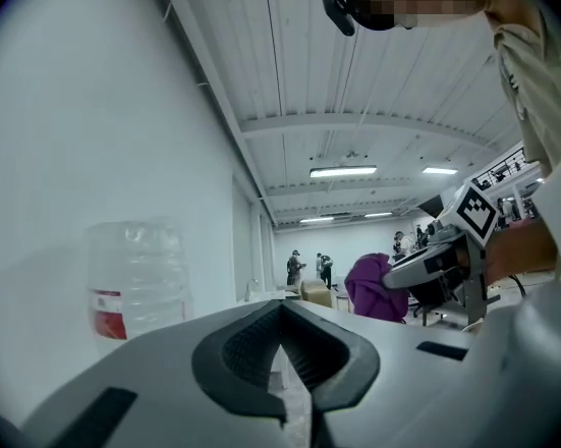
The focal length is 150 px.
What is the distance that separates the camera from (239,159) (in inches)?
89.95

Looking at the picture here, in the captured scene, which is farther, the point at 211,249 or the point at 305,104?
the point at 305,104

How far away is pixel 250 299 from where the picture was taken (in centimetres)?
176.5

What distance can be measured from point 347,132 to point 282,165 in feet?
4.188

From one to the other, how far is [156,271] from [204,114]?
5.069 ft

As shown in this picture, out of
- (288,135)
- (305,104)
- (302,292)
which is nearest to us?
(305,104)

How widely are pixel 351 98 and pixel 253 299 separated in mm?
2756

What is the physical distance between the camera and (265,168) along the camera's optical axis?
2.831 metres

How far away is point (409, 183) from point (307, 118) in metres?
3.563

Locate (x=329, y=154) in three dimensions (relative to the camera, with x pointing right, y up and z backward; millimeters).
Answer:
(872, 1244, -2525)

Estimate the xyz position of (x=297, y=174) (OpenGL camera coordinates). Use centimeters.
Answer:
(36.6, 104.5, -313.7)

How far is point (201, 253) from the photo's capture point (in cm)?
104.3

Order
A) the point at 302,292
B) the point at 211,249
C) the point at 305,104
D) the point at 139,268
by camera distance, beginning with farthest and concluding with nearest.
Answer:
the point at 302,292
the point at 305,104
the point at 211,249
the point at 139,268

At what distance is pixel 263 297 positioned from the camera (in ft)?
6.204

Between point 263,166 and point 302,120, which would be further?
point 263,166

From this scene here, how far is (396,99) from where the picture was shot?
136.4cm

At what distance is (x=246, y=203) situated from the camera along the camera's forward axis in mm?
3328

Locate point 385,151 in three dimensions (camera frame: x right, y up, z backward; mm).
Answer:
(1960, 1358, -2383)

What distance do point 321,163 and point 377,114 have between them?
51.80 inches

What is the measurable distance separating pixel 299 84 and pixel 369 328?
1.994 meters

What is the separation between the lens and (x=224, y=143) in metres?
1.736

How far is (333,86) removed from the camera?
4.308 ft

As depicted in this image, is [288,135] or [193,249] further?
[288,135]
